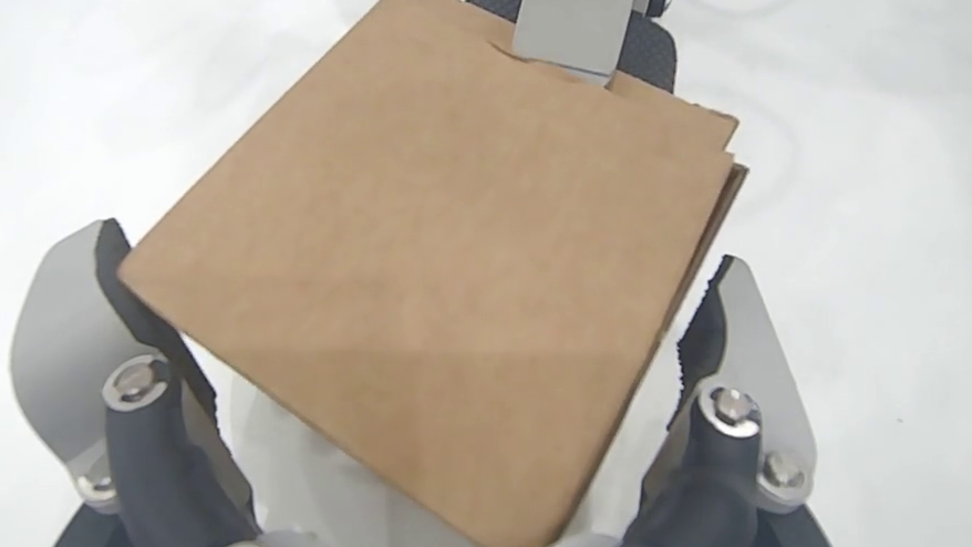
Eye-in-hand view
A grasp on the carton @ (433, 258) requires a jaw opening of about 8.2 centimeters.
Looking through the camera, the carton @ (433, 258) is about 8.9 centimeters away.
